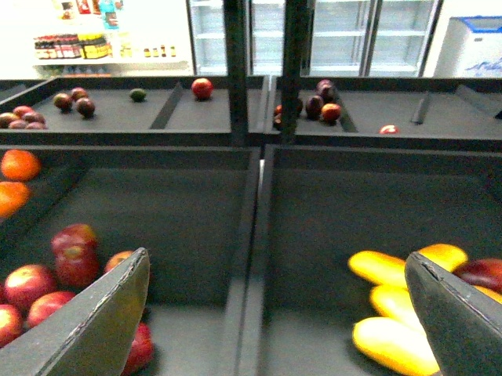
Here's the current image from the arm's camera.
**Question:** distance camera the mango located at 379,344
**Answer:** 16.7 inches

**Question:** What's the left-right and up-down distance between where the gripper is pointing and the mango located at 379,344?
**Answer:** right: 6.6 inches, down: 12.8 inches

